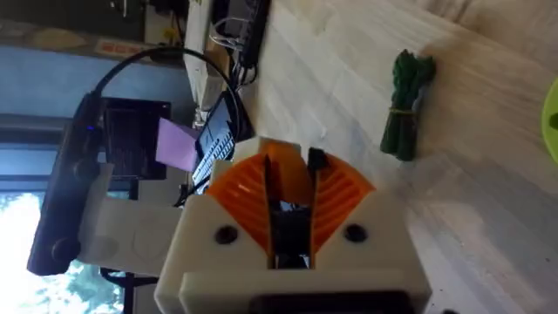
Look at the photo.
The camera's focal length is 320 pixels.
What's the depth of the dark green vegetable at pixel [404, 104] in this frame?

30.1 centimeters

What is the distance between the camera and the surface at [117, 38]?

337.5 centimeters

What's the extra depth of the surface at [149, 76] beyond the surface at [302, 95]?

261.6 centimeters

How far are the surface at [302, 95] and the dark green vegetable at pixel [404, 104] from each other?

25.2 centimeters

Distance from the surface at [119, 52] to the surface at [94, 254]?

351.7 centimeters

